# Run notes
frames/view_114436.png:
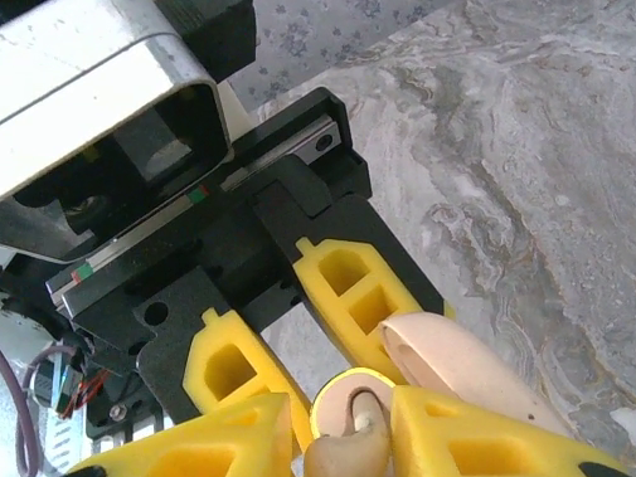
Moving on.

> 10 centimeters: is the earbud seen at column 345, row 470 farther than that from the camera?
no
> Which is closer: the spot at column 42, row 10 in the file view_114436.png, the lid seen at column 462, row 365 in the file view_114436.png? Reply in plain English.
When the spot at column 42, row 10 in the file view_114436.png and the lid seen at column 462, row 365 in the file view_114436.png are compared by distance to the camera, the closer is the spot at column 42, row 10 in the file view_114436.png.
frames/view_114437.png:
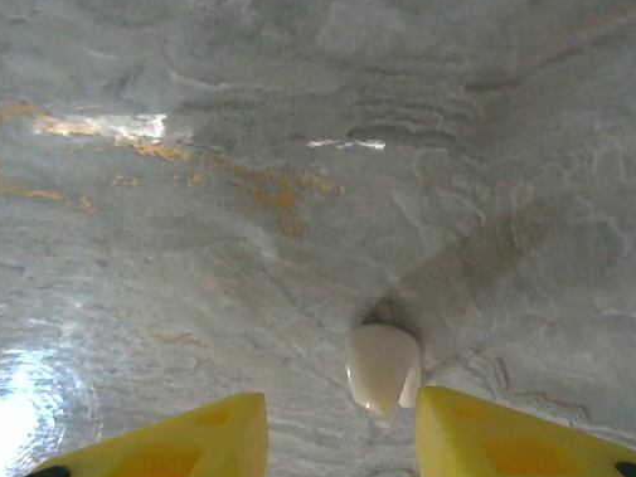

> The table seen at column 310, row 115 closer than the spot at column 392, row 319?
yes
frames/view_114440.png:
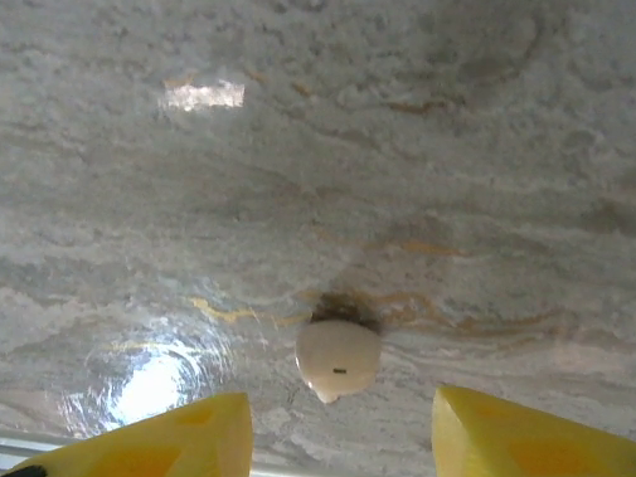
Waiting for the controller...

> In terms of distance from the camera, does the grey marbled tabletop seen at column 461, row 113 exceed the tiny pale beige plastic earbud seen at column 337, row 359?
no
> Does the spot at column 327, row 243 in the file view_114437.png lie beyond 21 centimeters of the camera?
no
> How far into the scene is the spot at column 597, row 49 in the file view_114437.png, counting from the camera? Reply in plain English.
In camera coordinates, the spot at column 597, row 49 in the file view_114437.png has a depth of 6.7 centimeters.
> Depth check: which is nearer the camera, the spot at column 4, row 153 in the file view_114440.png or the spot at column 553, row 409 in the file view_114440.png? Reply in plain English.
Between the spot at column 553, row 409 in the file view_114440.png and the spot at column 4, row 153 in the file view_114440.png, the nearer to the camera turns out to be the spot at column 4, row 153 in the file view_114440.png.
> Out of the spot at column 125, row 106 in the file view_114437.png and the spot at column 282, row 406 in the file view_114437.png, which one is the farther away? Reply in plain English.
Comparing how far the spot at column 125, row 106 in the file view_114437.png and the spot at column 282, row 406 in the file view_114437.png are from the camera, the farther is the spot at column 282, row 406 in the file view_114437.png.
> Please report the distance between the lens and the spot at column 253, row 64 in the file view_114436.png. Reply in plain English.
Relative to the camera, the spot at column 253, row 64 in the file view_114436.png sits at a depth of 67.5 centimeters.
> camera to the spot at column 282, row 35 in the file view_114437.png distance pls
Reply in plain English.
The spot at column 282, row 35 in the file view_114437.png appears at a camera distance of 6.8 centimeters.
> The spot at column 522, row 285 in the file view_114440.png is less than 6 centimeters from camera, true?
no
